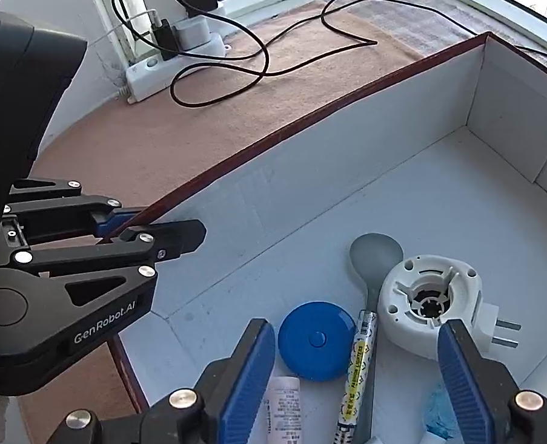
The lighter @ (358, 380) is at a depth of 19.6 centimeters.
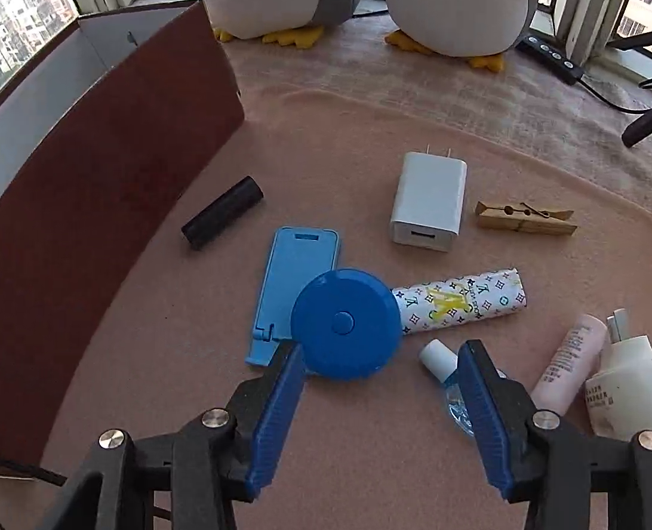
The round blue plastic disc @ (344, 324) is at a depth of 15.9 centimeters.
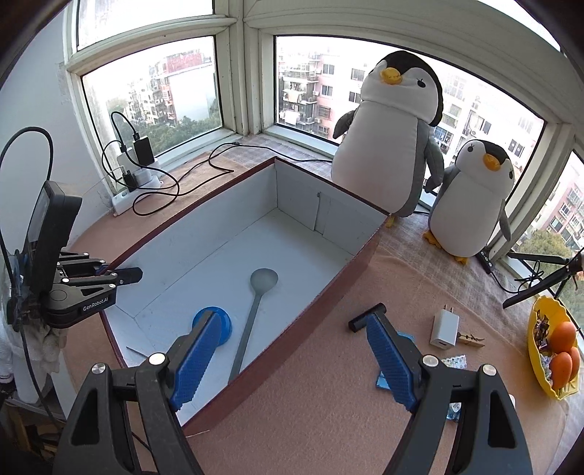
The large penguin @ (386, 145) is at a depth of 30.5 centimeters.
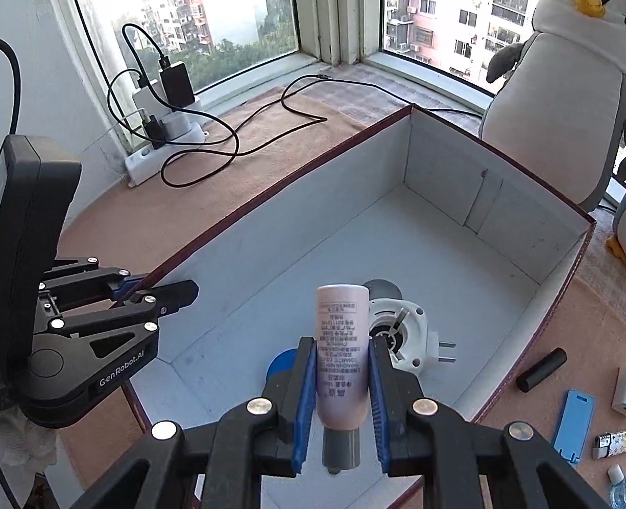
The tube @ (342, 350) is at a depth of 10.7 centimeters.
